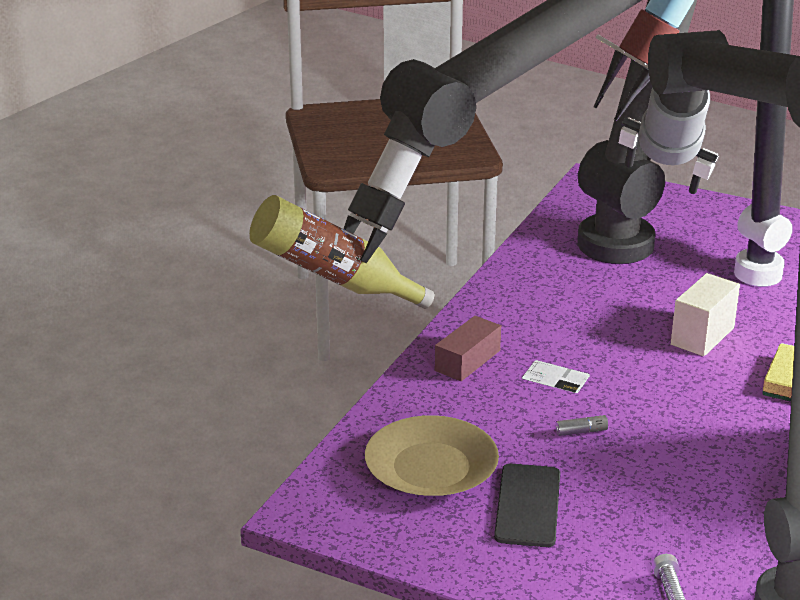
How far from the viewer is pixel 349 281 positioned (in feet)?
7.175

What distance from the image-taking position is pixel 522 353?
2256 millimetres

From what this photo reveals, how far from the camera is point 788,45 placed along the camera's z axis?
2.219 metres

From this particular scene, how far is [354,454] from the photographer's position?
204.0 cm

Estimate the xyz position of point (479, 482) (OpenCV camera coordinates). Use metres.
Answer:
(0.103, 0.236, 1.951)

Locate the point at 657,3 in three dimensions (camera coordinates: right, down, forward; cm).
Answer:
(35.2, -40.6, 206.6)

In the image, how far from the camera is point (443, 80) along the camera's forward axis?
2153mm

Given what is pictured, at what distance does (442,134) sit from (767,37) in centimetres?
50.1

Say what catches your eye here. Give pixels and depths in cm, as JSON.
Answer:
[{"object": "block", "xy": [704, 314], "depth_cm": 221.5}, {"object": "plate", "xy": [431, 455], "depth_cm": 203.1}]

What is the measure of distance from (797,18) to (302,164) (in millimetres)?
1894

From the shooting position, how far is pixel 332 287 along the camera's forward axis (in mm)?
3745

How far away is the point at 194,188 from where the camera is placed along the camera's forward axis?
4.215 m

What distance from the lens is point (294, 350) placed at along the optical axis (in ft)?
11.470

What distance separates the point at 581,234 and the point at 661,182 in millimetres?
158

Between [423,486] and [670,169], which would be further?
[670,169]

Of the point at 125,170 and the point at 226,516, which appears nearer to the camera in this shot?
the point at 226,516

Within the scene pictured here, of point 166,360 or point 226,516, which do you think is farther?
point 166,360

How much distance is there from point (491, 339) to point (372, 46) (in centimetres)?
306.5
